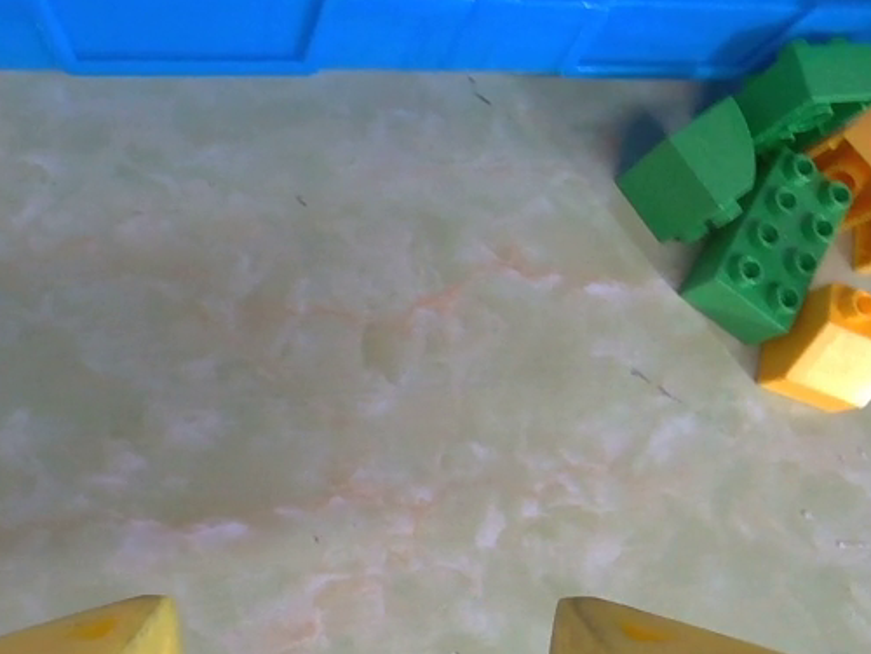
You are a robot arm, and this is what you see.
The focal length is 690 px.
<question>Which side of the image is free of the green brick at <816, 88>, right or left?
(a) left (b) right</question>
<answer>a</answer>
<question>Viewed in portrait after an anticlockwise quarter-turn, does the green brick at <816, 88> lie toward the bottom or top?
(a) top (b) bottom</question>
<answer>a</answer>
